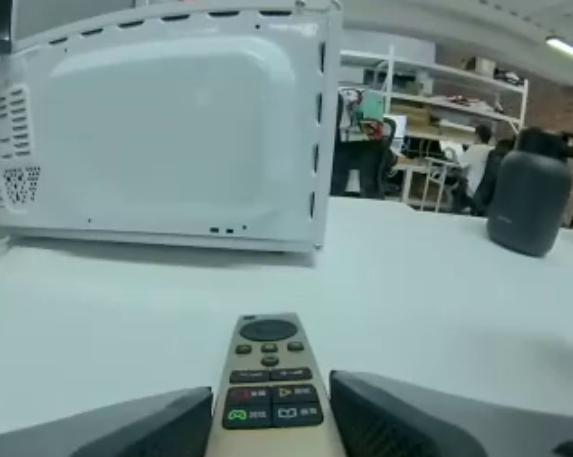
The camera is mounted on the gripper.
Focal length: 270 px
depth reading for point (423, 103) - 302.9 cm
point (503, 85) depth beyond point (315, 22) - 259.0 cm
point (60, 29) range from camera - 19.8 cm
